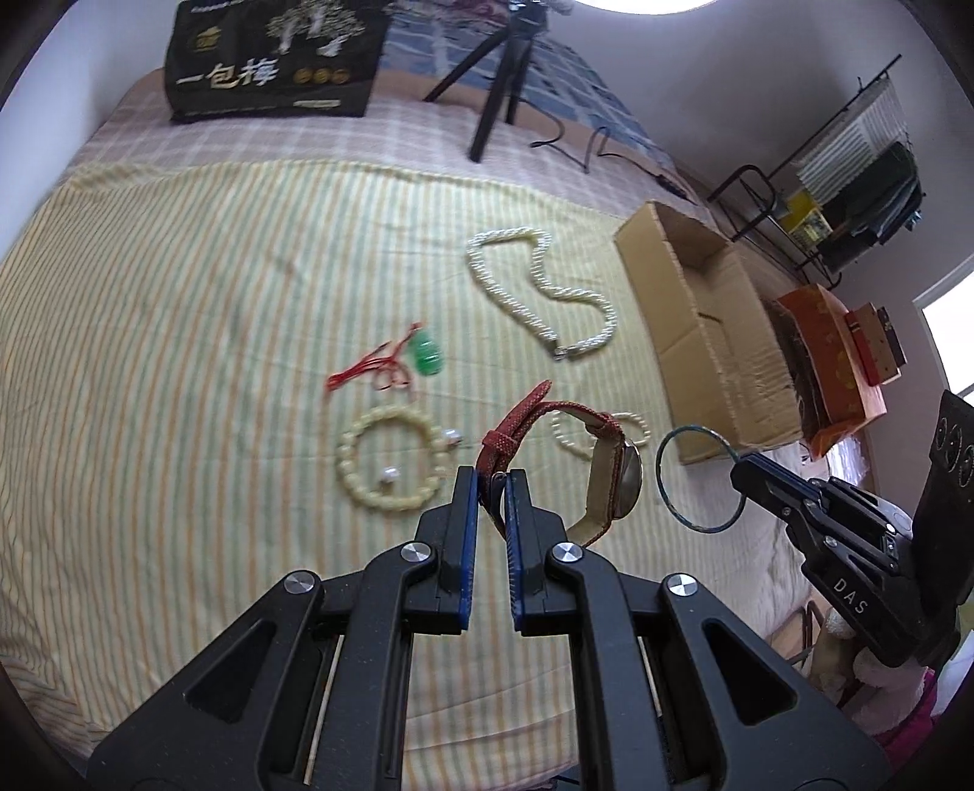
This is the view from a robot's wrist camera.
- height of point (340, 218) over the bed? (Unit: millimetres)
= 0
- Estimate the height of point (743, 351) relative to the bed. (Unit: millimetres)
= 21
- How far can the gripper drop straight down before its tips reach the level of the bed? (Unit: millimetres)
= 79
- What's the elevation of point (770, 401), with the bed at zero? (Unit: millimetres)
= 34
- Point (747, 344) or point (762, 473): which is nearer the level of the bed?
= point (747, 344)
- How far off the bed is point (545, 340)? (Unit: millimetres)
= 0
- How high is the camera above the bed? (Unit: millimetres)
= 202
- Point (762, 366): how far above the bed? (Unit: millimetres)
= 38
